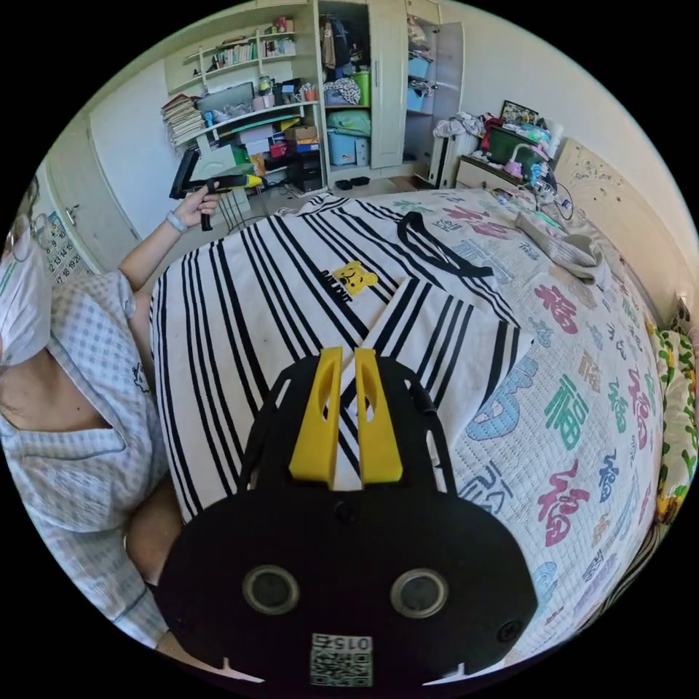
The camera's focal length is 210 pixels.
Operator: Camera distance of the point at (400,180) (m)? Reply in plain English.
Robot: From where the picture was taken, the point at (400,180) is about 1.283 metres away.
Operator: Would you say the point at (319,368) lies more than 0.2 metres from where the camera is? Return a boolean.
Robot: false
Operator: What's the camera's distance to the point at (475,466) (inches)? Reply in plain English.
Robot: The range from the camera to the point at (475,466) is 6.4 inches.
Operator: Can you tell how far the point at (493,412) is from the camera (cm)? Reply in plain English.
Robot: Along the camera's viewing axis, the point at (493,412) is 18.4 centimetres out.
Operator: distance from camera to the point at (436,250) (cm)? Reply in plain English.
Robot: The camera is separated from the point at (436,250) by 30.0 centimetres.
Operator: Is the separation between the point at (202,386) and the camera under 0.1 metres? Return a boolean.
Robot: false
